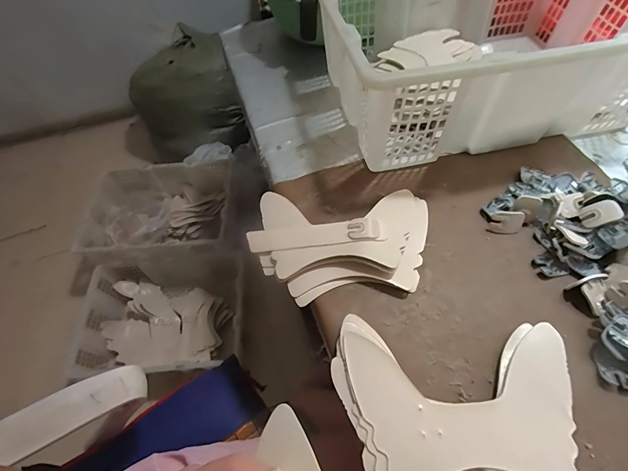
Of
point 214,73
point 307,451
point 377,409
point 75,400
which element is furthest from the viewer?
point 214,73

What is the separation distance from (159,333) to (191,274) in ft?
0.686

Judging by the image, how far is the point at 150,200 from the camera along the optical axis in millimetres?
1194

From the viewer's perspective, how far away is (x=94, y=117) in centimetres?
175.8

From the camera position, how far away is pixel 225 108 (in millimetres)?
1331

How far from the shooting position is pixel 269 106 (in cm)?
64.0

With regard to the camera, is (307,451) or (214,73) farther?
(214,73)

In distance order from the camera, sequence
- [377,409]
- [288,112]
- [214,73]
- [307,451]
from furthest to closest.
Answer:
1. [214,73]
2. [288,112]
3. [377,409]
4. [307,451]

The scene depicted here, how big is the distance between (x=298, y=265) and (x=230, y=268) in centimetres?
75.5

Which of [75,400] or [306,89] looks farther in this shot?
[306,89]

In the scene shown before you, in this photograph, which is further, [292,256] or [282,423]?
[292,256]

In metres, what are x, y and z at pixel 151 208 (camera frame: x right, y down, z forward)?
(-0.570, -0.095, 1.203)

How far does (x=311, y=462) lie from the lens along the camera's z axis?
0.189 meters

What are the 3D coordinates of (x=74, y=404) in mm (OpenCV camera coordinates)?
(-295, 208, 421)

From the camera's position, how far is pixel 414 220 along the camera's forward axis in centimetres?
45.4

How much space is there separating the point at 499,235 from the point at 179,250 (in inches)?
35.70

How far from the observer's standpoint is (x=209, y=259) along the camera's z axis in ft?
3.594

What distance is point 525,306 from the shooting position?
1.279ft

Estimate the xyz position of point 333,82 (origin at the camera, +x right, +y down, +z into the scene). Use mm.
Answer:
(37, -293, 653)

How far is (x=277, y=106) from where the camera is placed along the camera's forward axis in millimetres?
632

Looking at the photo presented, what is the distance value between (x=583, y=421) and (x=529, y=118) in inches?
14.81

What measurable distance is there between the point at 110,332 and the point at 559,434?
1177mm

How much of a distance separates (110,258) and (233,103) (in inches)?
28.06
